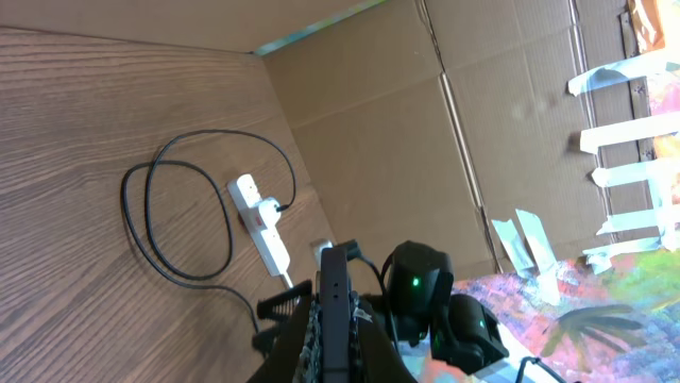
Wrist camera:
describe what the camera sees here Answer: A black gripper is over a brown wood-grain surface with a white power strip and a looped black cable, next to cardboard panels and a colorful sheet held with strips of tape.
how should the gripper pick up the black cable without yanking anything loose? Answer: Grip it gently along a slack part of the loop and move slowly so the plugged end isn't pulled.
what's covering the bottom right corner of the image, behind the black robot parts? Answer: a colorful painted or printed sheet
Find which of the cardboard wall at x=426, y=138 and point x=251, y=130 lies farther from the camera. Answer: cardboard wall at x=426, y=138
